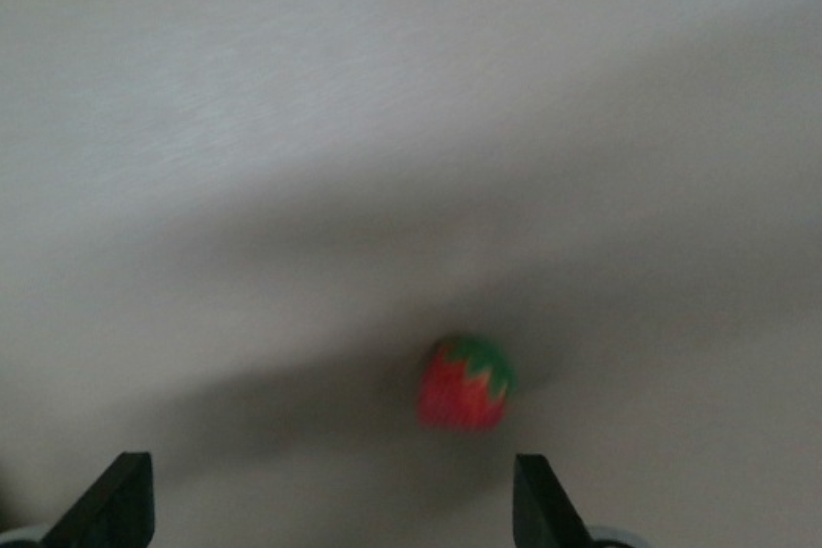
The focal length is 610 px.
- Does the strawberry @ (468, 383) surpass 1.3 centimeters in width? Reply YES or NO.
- YES.
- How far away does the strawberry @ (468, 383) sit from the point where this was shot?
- The strawberry @ (468, 383) sits about 20.7 centimeters away.
